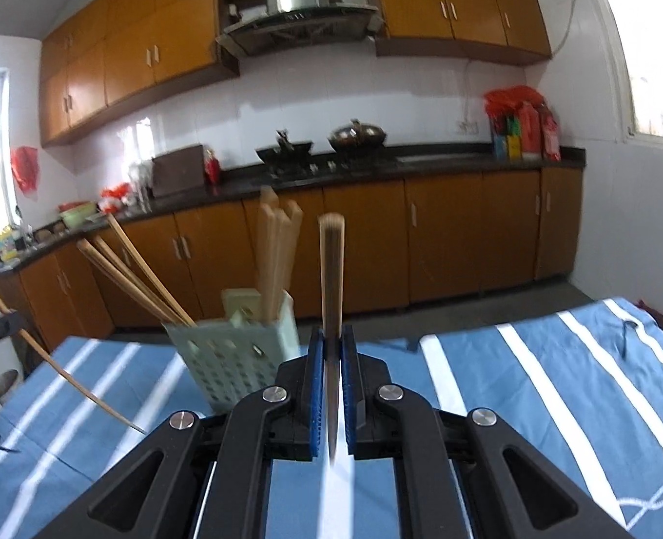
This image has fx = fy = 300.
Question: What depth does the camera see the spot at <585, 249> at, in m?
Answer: Depth: 1.359 m.

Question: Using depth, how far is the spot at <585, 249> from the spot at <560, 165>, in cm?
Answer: They're about 55.2 cm apart.

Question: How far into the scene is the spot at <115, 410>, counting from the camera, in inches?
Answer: Estimated at 12.7 in.

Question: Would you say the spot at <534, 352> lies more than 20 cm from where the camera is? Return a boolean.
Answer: true

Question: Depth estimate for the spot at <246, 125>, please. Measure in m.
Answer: That's 1.720 m.

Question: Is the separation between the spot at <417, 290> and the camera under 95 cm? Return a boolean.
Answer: false

